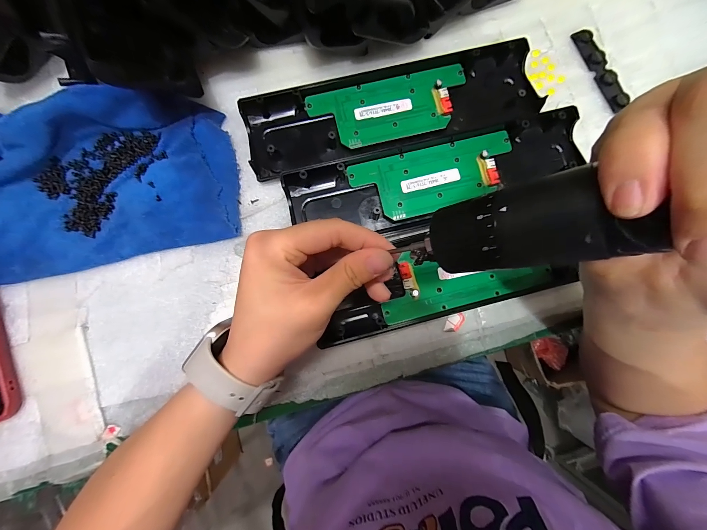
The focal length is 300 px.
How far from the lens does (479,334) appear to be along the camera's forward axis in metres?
0.252

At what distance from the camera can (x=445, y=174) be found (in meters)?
0.252

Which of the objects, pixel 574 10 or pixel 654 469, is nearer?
pixel 654 469

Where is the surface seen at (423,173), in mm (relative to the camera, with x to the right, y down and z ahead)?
(59, -77, 254)

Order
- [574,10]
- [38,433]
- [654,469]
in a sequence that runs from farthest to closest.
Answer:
1. [574,10]
2. [38,433]
3. [654,469]

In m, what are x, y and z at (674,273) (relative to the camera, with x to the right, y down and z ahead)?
(0.114, 0.003, 0.107)

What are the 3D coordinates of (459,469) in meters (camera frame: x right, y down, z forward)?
(0.086, 0.166, 0.245)

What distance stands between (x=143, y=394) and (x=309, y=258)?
0.185 meters

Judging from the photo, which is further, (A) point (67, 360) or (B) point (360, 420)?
(B) point (360, 420)

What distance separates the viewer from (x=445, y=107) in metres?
0.253

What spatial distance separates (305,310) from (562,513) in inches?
8.51

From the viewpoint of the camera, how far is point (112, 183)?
0.844 feet

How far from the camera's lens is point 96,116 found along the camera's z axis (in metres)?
0.239

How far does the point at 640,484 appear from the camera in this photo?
0.201 metres

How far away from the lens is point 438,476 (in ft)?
0.808

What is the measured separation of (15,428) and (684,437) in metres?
0.487

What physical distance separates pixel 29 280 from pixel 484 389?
487 millimetres

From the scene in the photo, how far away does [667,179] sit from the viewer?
81 mm

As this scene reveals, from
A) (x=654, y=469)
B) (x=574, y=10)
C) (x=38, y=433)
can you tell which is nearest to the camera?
(x=654, y=469)

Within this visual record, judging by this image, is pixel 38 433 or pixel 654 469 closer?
pixel 654 469

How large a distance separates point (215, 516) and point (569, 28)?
1336mm

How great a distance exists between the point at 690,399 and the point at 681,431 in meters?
0.023

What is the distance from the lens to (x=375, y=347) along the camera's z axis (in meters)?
0.248
